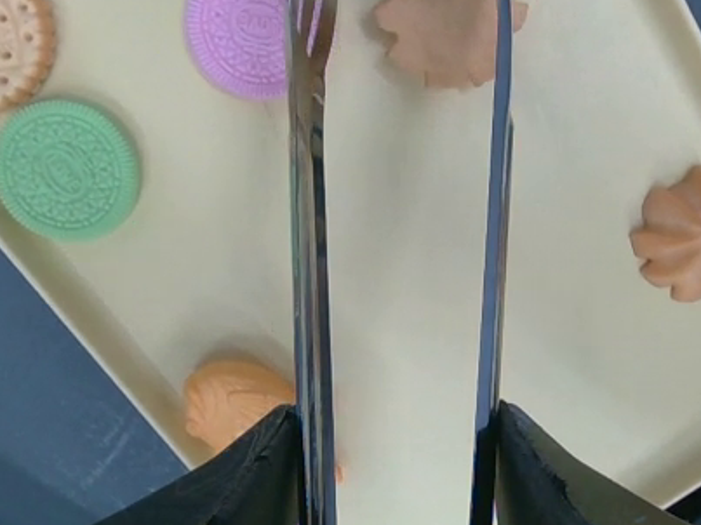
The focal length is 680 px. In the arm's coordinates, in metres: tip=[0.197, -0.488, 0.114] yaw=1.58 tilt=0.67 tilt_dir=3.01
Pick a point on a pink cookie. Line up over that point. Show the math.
Pink cookie: pixel (237, 0)
Where the gripper would land: (371, 333)
Offset right in the picture ≈ -0.040 m
Offset up in the picture ≈ 0.107 m
Picture right, in the arm's axes = (cos(yaw), sin(yaw)) = (cos(1.58), sin(1.58)) = (-0.009, 1.000)
Picture up, in the arm's axes = (-sin(yaw), cos(yaw)) = (-1.000, -0.009)
Move = offset right * picture right + offset up * picture up = -0.040 * (-0.009, 1.000) + 0.107 * (-1.000, -0.009) = (-0.107, -0.041) m
New position = tip + move = (0.197, -0.488) + (-0.107, -0.041) = (0.090, -0.529) m
Length of the move = sqrt((-0.107)^2 + (-0.041)^2) = 0.115 m
Lined up before moving (within 0.02 m)? 0.115 >= 0.02, so no
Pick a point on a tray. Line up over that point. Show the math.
Tray: pixel (654, 388)
Where the gripper would land: (371, 333)
Offset right in the picture ≈ 0.106 m
Offset up in the picture ≈ -0.024 m
Picture right, in the arm's axes = (cos(yaw), sin(yaw)) = (cos(1.58), sin(1.58)) = (-0.009, 1.000)
Picture up, in the arm's axes = (-sin(yaw), cos(yaw)) = (-1.000, -0.009)
Move = offset right * picture right + offset up * picture up = 0.106 * (-0.009, 1.000) + (-0.024) * (-1.000, -0.009) = (0.023, 0.106) m
New position = tip + move = (0.197, -0.488) + (0.023, 0.106) = (0.220, -0.382) m
Length of the move = sqrt(0.023^2 + 0.106^2) = 0.108 m
Lined up before moving (within 0.02 m)? 0.108 >= 0.02, so no
